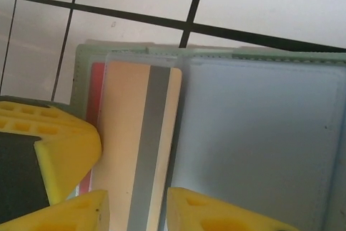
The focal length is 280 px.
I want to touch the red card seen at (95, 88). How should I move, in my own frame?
Looks like 2.3 cm left, 0.6 cm up and 7.8 cm forward.

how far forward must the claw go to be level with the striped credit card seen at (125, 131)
Roughly 4.9 cm.

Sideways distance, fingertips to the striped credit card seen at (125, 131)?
Should be 0.5 cm left.

